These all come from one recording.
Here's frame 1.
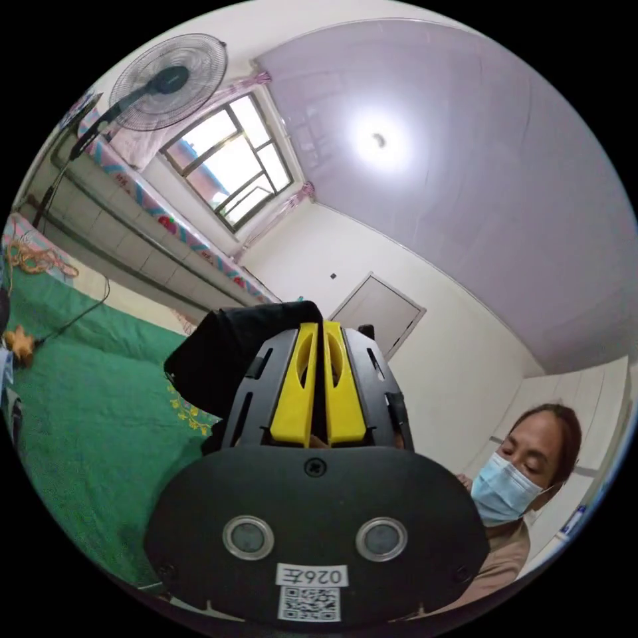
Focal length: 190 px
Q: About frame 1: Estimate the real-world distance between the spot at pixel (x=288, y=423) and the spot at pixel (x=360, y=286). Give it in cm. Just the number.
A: 301
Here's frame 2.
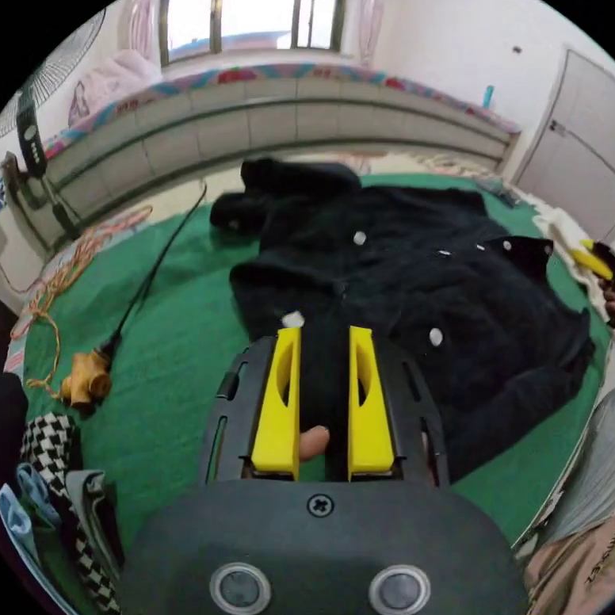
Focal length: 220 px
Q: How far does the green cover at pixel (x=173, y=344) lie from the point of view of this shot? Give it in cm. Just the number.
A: 25
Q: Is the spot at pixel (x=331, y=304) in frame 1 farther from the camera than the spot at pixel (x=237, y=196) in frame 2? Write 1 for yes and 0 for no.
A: 1
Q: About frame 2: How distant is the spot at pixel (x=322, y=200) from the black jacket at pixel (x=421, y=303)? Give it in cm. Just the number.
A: 25
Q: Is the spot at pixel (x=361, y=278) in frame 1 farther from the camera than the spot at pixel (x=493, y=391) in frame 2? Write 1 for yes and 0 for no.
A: 1
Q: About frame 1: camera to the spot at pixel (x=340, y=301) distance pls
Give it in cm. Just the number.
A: 295
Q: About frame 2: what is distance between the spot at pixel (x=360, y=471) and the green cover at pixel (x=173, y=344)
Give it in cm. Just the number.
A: 27
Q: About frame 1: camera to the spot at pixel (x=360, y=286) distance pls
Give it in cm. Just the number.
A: 294
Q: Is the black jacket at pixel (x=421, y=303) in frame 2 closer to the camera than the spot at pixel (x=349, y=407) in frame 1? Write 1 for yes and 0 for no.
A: 0
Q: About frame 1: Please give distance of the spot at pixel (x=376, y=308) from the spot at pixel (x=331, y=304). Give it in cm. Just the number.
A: 71
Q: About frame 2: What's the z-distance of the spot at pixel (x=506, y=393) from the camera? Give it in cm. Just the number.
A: 17
